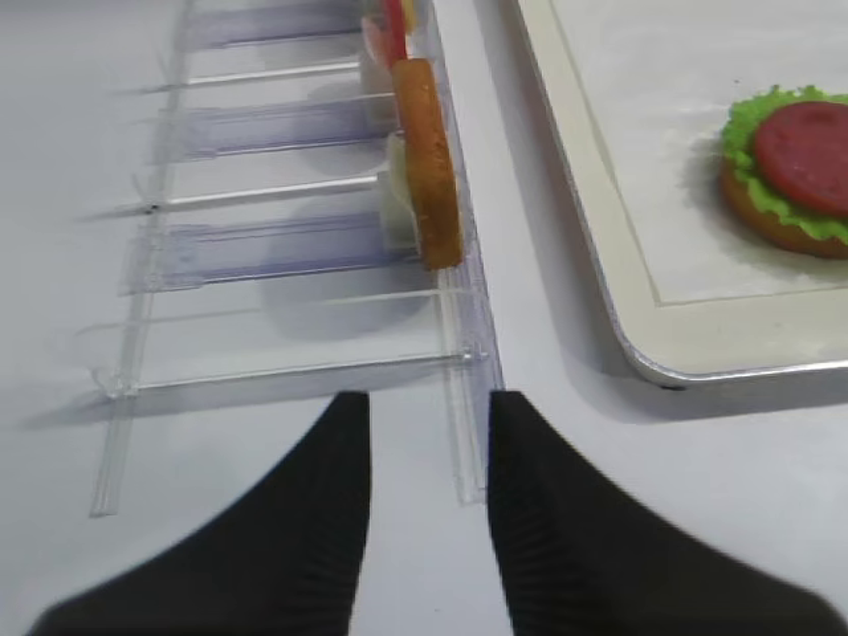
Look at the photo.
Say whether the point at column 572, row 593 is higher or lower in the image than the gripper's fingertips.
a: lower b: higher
a: lower
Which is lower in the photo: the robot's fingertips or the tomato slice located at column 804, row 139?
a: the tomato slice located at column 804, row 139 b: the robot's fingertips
b: the robot's fingertips
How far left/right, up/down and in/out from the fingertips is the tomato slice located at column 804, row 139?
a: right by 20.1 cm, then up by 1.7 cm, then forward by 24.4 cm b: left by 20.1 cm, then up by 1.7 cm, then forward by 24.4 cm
a: right by 20.1 cm, then up by 1.7 cm, then forward by 24.4 cm
